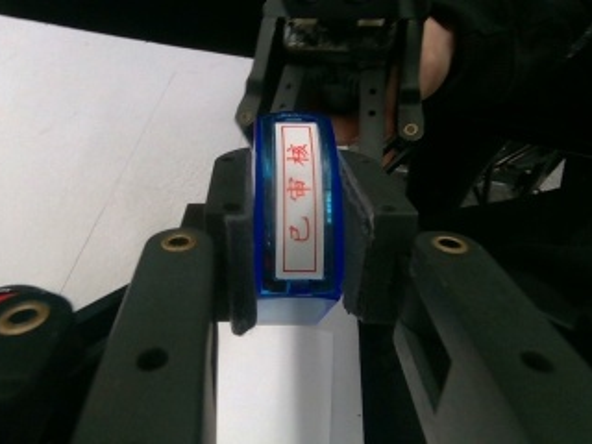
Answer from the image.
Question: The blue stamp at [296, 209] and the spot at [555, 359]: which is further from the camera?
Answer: the blue stamp at [296, 209]

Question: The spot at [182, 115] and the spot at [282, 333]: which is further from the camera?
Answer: the spot at [182, 115]

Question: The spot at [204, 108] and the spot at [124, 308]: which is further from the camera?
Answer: the spot at [204, 108]

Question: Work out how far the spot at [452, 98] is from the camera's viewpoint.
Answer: 28.3 cm

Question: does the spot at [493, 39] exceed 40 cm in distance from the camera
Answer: no

